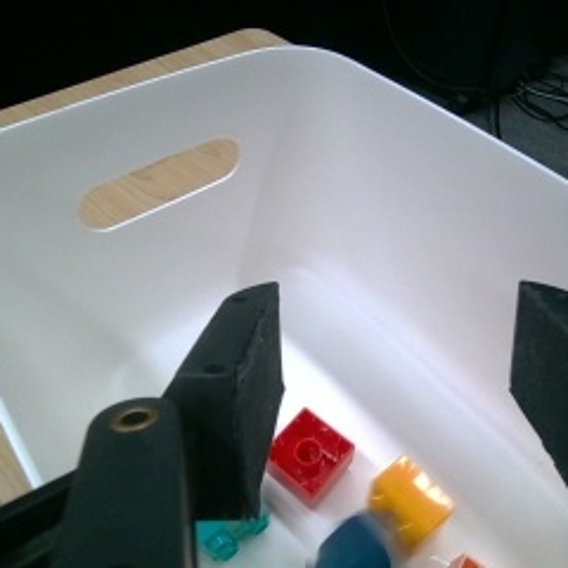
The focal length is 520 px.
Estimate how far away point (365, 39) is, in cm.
136.4
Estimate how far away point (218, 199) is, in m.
0.276
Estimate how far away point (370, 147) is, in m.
0.250
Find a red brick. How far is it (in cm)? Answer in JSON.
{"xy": [308, 450], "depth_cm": 24.0}
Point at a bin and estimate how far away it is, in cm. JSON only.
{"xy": [384, 188], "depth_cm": 25.8}
